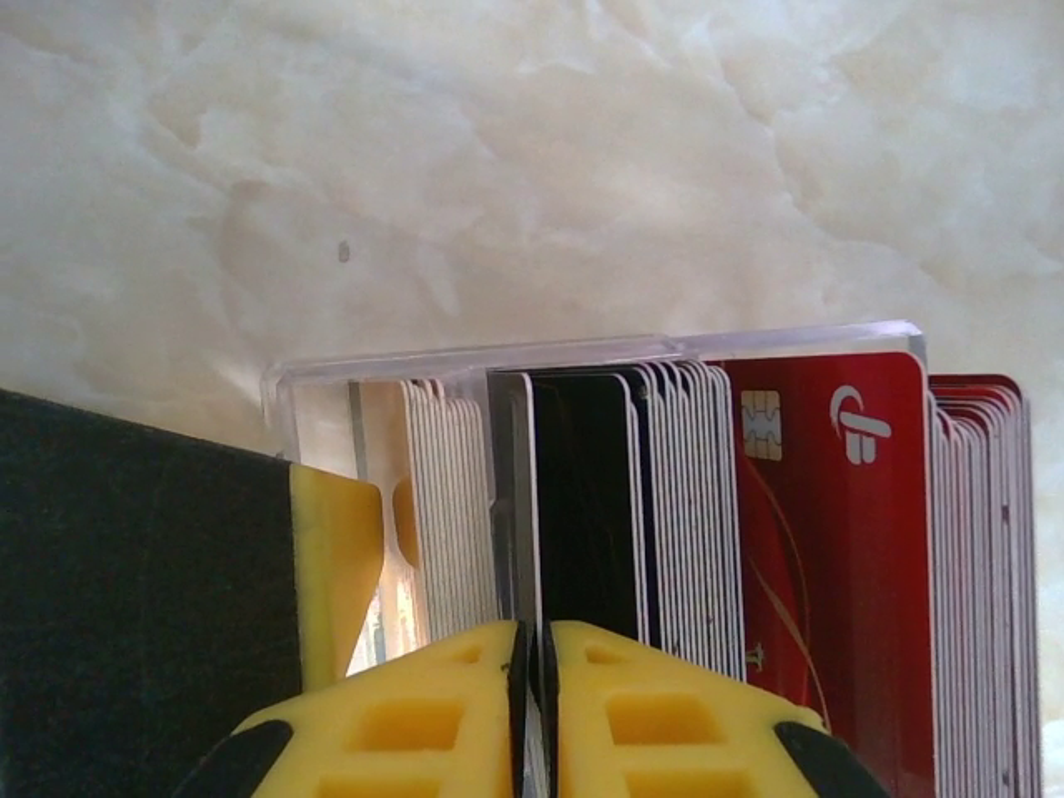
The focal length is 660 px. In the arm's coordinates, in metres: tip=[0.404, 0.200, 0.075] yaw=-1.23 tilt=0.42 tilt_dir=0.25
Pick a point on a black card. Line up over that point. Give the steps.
Black card: at (586, 499)
Where the gripper would land: (523, 544)
Error right in the picture ≈ 0.008 m
Error up in the picture ≈ 0.022 m
Picture right, in the arm's axes = (cos(yaw), sin(yaw)) = (cos(-1.23), sin(-1.23)) = (0.334, -0.942)
Picture up, in the arm's axes = (-sin(yaw), cos(yaw)) = (0.942, 0.334)
Move = error right × picture right + error up × picture up = 0.008 × (0.334, -0.942) + 0.022 × (0.942, 0.334) = (0.023, 0.000) m
New position = tip + move = (0.404, 0.200) + (0.023, 0.000) = (0.427, 0.200) m
Distance to move = √(0.023² + 0.000²) = 0.023 m
Lined up already (within 0.02 m)? 0.023 ≥ 0.02, so no
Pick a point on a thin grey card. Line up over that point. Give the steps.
Thin grey card: at (516, 482)
Where the gripper would land: (523, 544)
Error right in the picture ≈ -0.002 m
Error up in the picture ≈ 0.023 m
Picture right, in the arm's axes = (cos(yaw), sin(yaw)) = (cos(-1.23), sin(-1.23)) = (0.334, -0.942)
Picture up, in the arm's axes = (-sin(yaw), cos(yaw)) = (0.942, 0.334)
Move = error right × picture right + error up × picture up = -0.002 × (0.334, -0.942) + 0.023 × (0.942, 0.334) = (0.021, 0.010) m
New position = tip + move = (0.404, 0.200) + (0.021, 0.010) = (0.425, 0.210) m
Distance to move = √(0.021² + 0.010²) = 0.023 m
Lined up already (within 0.02 m)? 0.023 ≥ 0.02, so no
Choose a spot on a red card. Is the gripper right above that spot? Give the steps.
Red card: at (832, 532)
Where the gripper would land: (523, 544)
Error right in the picture ≈ 0.042 m
Error up in the picture ≈ 0.017 m
Picture right, in the arm's axes = (cos(yaw), sin(yaw)) = (cos(-1.23), sin(-1.23)) = (0.334, -0.942)
Picture up, in the arm's axes = (-sin(yaw), cos(yaw)) = (0.942, 0.334)
Move = error right × picture right + error up × picture up = 0.042 × (0.334, -0.942) + 0.017 × (0.942, 0.334) = (0.030, -0.034) m
New position = tip + move = (0.404, 0.200) + (0.030, -0.034) = (0.434, 0.166) m
Distance to move = √(0.030² + (-0.034)²) = 0.045 m
Lined up (within 0.02 m)? 0.045 ≥ 0.02, so no
